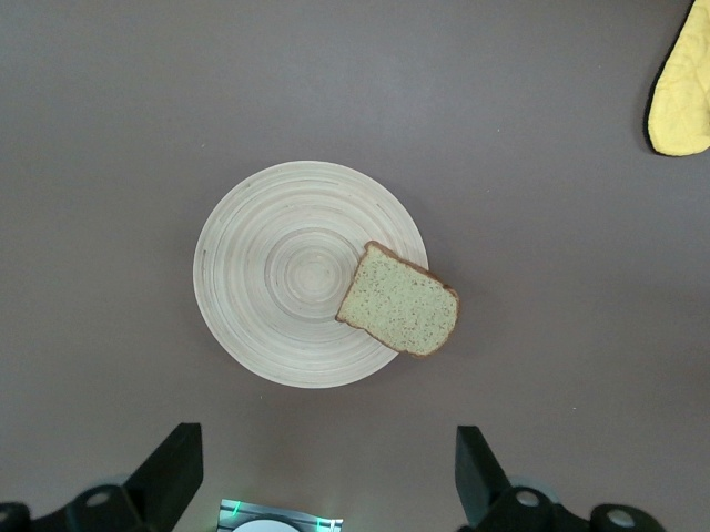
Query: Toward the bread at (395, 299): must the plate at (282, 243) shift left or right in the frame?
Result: right
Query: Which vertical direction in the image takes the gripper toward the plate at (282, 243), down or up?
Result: up
